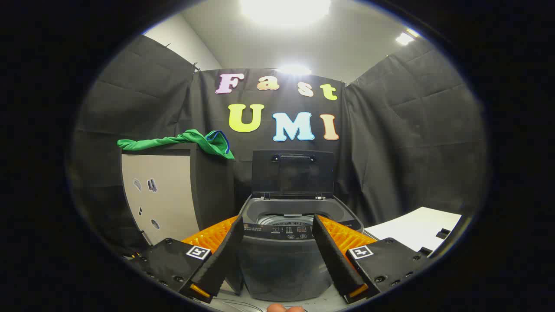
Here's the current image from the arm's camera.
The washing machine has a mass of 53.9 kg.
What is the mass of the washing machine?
The washing machine has a mass of 53.9 kg.
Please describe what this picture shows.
A fisheye view shows a gripper in front of a dark top-loading washing machine, with a green cloth on a cabinet to the left and black fabric covering the walls.
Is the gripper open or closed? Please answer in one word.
Open
Which is the more distant of the washing machine lid located at <293, 173> and the spot at pixel <255, 256>?
The washing machine lid located at <293, 173>.
Depth to the cabinet located at <164, 195>, please.
25.8 centimeters.
Can you estimate how far the cabinet located at <164, 195> is from the green garment located at <183, 138>?
17.5 centimeters.
Work out how far the spot at pixel <311, 76> is from the washing machine lid located at <293, 173>.
142.2 centimeters.
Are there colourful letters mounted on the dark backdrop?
Yes, there are.
